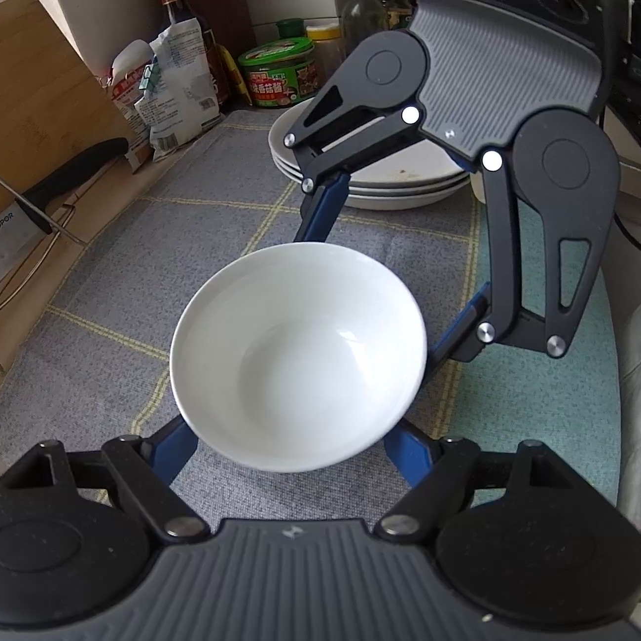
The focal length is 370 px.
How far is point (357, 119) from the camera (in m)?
0.15
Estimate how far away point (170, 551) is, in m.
0.05
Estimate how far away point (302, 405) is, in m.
0.16
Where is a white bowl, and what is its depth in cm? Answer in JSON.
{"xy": [300, 350], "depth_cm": 17.4}
